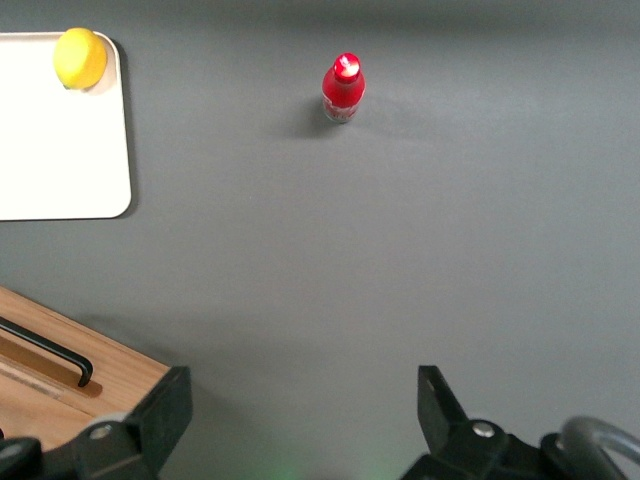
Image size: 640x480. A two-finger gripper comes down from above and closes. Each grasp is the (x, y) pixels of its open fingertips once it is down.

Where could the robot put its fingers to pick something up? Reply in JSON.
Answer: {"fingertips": [[320, 98], [372, 59]]}

